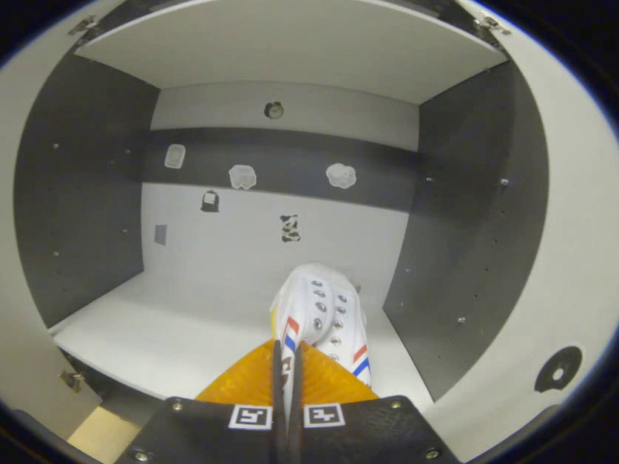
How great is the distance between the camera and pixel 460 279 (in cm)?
22.3

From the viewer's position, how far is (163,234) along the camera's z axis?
0.397 m

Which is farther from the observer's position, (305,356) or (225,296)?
(225,296)

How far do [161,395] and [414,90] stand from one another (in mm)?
587

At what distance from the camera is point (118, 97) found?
22.4 cm

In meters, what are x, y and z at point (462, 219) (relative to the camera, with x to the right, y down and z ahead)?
(0.182, -0.018, 0.239)

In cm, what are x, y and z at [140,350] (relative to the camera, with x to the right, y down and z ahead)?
(-20.4, 16.6, 20.1)

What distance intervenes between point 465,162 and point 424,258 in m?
0.166

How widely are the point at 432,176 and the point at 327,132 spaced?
18.8 cm

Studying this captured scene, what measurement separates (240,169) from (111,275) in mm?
319

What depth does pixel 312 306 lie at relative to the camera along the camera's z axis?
6.34 inches

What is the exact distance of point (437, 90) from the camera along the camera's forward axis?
275 millimetres

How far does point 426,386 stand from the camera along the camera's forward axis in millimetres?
203

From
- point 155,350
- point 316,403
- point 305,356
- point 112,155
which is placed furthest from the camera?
point 112,155

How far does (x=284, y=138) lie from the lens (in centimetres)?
36.9

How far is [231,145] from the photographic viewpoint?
0.366 m

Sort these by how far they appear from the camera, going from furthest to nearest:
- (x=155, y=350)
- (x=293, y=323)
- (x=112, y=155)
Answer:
1. (x=112, y=155)
2. (x=155, y=350)
3. (x=293, y=323)

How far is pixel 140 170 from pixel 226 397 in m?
0.461

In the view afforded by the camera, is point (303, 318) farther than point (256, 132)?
No

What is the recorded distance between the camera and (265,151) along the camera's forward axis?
0.372 meters

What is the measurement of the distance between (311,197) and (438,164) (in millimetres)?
215

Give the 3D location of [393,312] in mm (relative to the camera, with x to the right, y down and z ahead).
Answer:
(152, 157, 378)

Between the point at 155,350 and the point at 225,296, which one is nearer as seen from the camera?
the point at 155,350
